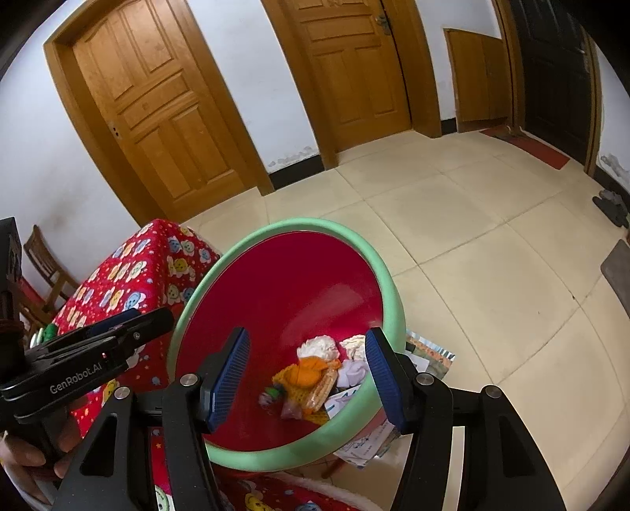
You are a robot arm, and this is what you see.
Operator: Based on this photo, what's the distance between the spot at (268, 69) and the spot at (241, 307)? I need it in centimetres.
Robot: 132.8
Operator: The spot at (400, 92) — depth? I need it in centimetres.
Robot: 141.2
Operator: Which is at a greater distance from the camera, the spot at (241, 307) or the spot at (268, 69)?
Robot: spot at (268, 69)
